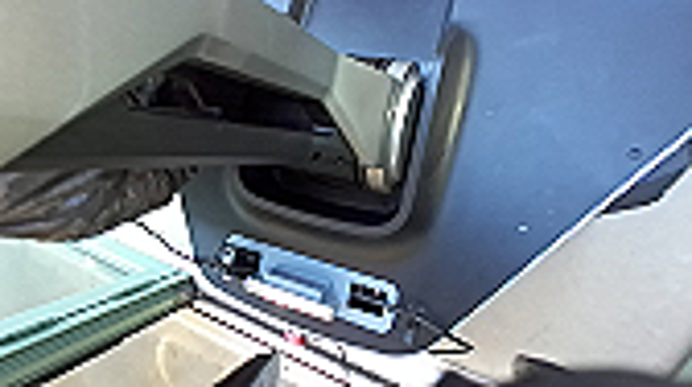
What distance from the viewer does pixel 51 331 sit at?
73.8cm

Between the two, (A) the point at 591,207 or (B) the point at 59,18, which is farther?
(A) the point at 591,207

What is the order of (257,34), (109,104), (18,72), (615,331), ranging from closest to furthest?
(18,72), (109,104), (257,34), (615,331)

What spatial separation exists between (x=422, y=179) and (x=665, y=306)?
461 mm

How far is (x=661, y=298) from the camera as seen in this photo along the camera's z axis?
0.543 m

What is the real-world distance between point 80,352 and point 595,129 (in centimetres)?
98.9

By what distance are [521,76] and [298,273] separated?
309 millimetres

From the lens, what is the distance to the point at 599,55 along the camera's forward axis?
0.329m

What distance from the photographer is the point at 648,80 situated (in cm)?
31.6

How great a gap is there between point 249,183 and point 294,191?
0.175 ft

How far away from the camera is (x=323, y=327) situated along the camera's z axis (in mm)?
430

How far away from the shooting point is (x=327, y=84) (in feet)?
0.774

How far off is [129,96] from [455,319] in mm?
332

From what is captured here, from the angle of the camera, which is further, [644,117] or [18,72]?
[644,117]

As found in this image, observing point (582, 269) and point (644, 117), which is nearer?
point (644, 117)

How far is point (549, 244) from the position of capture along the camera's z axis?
0.338 meters

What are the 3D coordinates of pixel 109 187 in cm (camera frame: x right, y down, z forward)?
(-16.4, -0.4, 25.9)

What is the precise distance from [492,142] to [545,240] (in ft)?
0.338

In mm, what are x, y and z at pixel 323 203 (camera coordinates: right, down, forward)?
(-24, 12, 420)

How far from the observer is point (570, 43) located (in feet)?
1.102

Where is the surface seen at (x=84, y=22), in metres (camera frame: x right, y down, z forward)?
(-0.070, -0.046, 0.099)

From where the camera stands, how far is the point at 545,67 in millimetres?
342

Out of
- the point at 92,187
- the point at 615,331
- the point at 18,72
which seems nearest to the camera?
the point at 18,72
